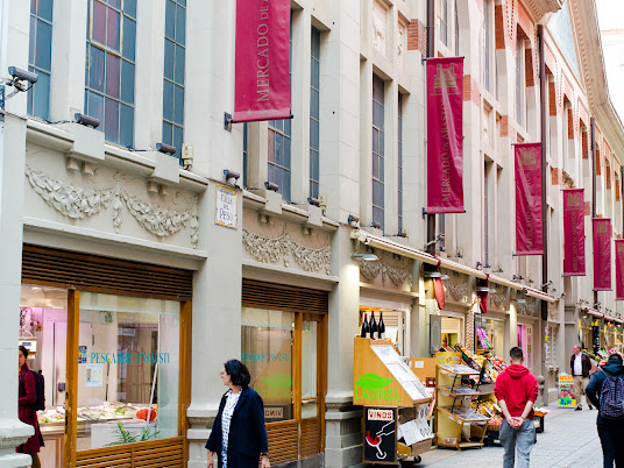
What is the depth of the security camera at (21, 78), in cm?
787.9
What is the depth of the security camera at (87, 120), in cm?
903.9
